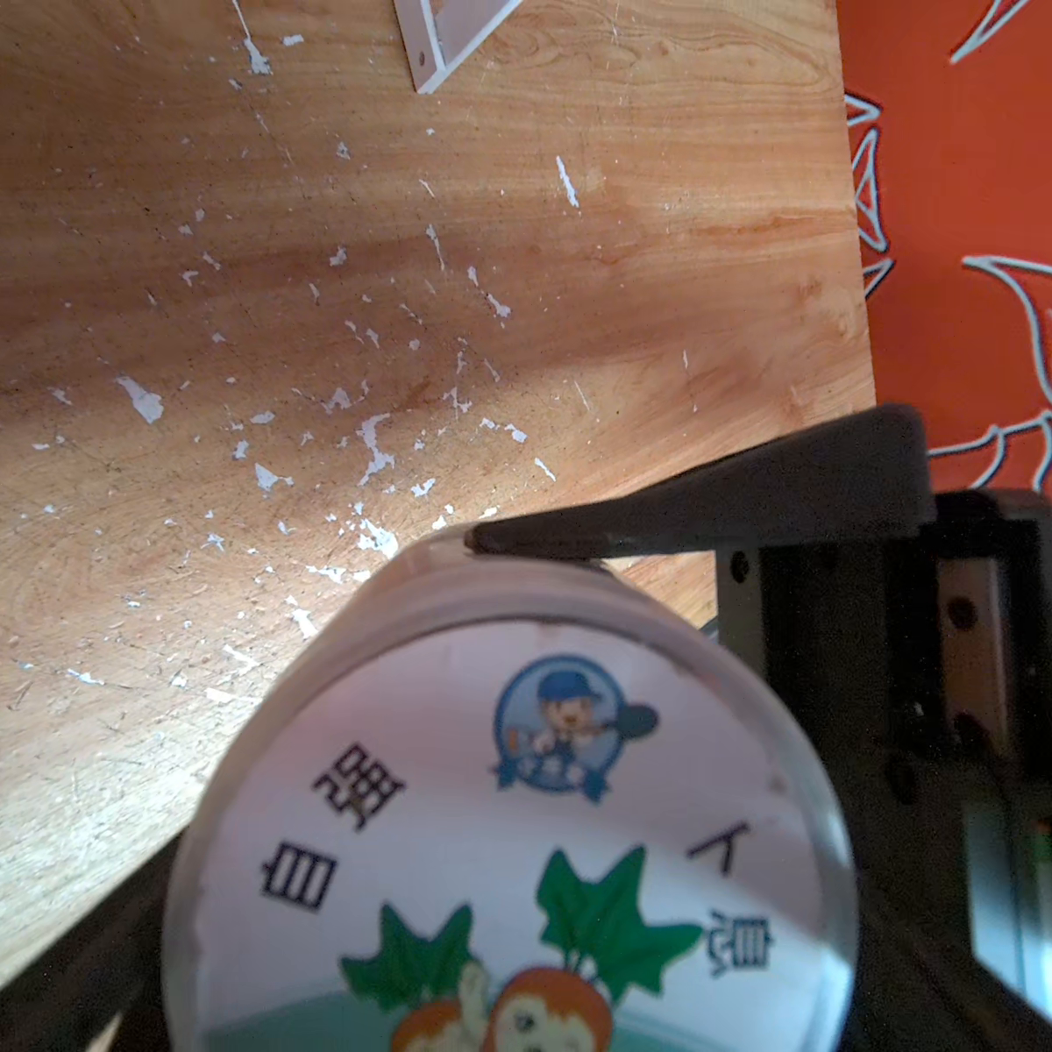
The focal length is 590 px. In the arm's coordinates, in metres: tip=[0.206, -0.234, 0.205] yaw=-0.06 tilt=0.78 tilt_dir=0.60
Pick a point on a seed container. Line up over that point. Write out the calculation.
Seed container: at (515, 820)
Going straight down, the gripper lands at: (224, 633)
Error right in the image ≈ -0.017 m, ignoring height (the point only appears right of the landing spot because of the viewpoint)
Error up in the image ≈ 0.019 m, ignoring height (the point only appears below the landing spot because of the viewpoint)
Image right, in the arm's axes = (cos(yaw), sin(yaw)) = (cos(-0.06), sin(-0.06)) = (0.998, -0.060)
Image up, in the arm's axes = (-sin(yaw), cos(yaw)) = (0.060, 0.998)
Move = error right × image right + error up × image up = -0.017 × (0.998, -0.060) + 0.019 × (0.060, 0.998) = (-0.016, 0.020) m
New position = tip + move = (0.206, -0.234) + (-0.016, 0.020) = (0.190, -0.214) m
Distance to move = √((-0.016)² + 0.020²) = 0.026 m
Lined up to begin with (within 0.02 m)? 0.026 ≥ 0.02, so no
